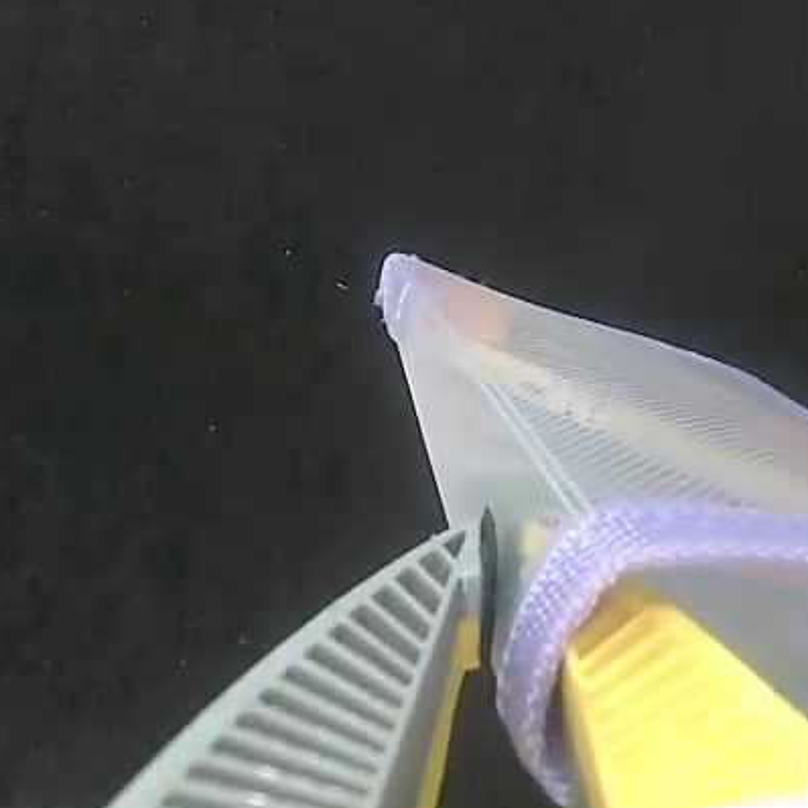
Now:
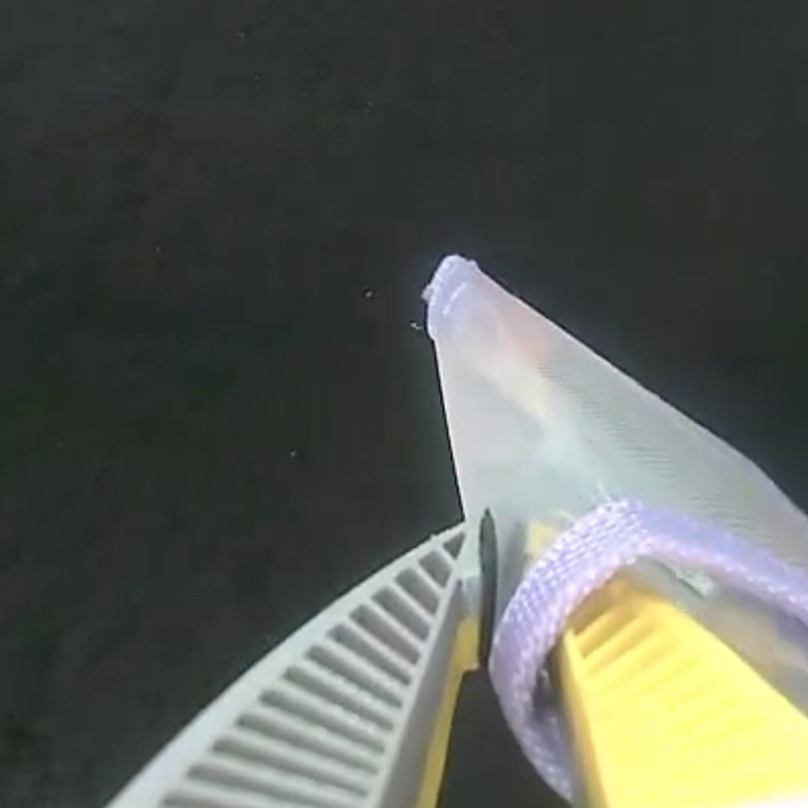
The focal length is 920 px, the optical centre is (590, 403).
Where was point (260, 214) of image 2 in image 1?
[157, 170]
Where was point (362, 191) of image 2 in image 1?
[268, 142]
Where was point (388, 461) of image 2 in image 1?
[312, 432]
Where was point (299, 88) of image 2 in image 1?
[192, 30]
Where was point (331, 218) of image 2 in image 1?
[236, 172]
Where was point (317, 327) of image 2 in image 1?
[227, 292]
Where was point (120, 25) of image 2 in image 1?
out of view
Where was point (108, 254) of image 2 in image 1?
out of view
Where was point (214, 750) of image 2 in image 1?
on the gripper
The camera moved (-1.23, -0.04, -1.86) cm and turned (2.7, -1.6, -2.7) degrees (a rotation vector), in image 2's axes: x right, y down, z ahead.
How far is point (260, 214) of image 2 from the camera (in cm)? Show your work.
Same point in image 1: (157, 170)
Lens distortion: small
With the camera's turn undone = (157, 170) rotated by (-2.7, 1.6, 2.7) degrees = (203, 199)
Parallax in x = 203 − 260 = -57 px
Pixels from centre = 203 − 590 = -387 px
Depth = (focal length × move right − pixels from centre × move ahead) / parallax = (920 × (-1.23) − (-387) × (-1.86)) / (-57) = (-1131.6 − 719.82) / (-57) = -1851.42 / (-57) = 32.5 cm
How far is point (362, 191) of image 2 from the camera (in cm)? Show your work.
Same point in image 1: (268, 142)
Lens distortion: small
With the camera's turn undone = (268, 142) rotated by (-2.7, 1.6, 2.7) degrees = (312, 176)
Parallax in x = 312 − 362 = -50 px
Pixels from centre = 312 − 590 = -278 px
Depth = (focal length × move right − pixels from centre × move ahead) / parallax = (920 × (-1.23) − (-278) × (-1.86)) / (-50) = (-1131.6 − 517.08) / (-50) = -1648.68 / (-50) = 33.0 cm
